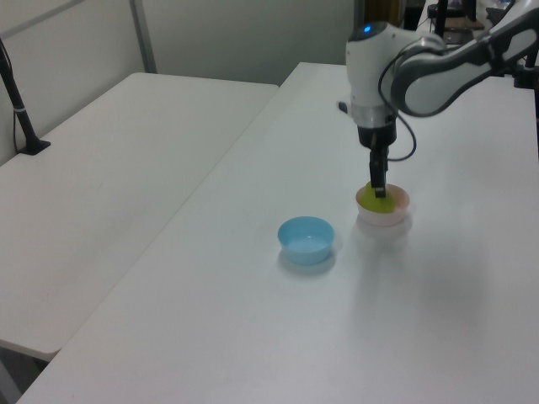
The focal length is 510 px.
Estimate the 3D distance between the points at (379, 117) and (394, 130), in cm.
6.2
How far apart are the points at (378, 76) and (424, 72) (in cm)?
10.9
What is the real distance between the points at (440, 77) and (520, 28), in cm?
12.7
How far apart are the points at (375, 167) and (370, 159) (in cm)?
4.8
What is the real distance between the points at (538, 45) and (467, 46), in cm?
10.1
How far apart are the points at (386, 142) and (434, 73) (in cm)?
21.4
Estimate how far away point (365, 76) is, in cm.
89.9
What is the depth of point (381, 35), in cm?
86.2
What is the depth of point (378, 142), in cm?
99.0
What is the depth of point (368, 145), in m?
1.00
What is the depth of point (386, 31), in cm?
86.6
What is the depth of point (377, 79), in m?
0.90
